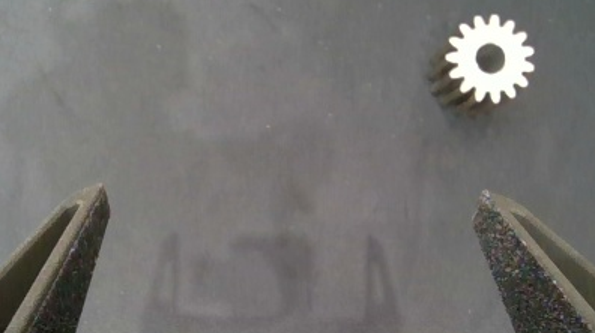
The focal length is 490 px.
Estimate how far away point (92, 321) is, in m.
0.25
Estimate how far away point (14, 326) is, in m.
0.08
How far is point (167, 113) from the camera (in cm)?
25.0
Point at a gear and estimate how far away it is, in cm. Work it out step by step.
Pixel: (480, 68)
Opposite edges: (452, 38), (513, 98)
Apparent span = sqrt((513 - 452)**2 + (98 - 38)**2) = 86 px
Real span ~ 4.0 cm
Depth = focal length * real span / apparent span = 490 * 4.0 / 86 = 22.8 cm
